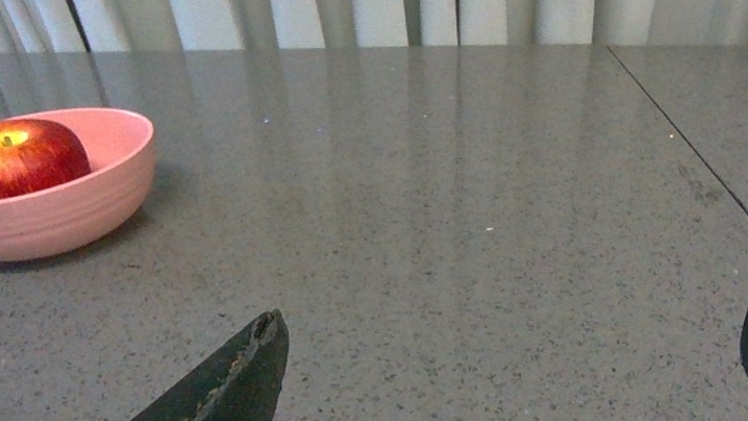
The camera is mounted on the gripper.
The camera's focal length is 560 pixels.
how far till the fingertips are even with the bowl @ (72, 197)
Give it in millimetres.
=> 179 mm
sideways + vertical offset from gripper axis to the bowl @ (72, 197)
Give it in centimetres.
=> Left 21.0 cm / down 7.9 cm
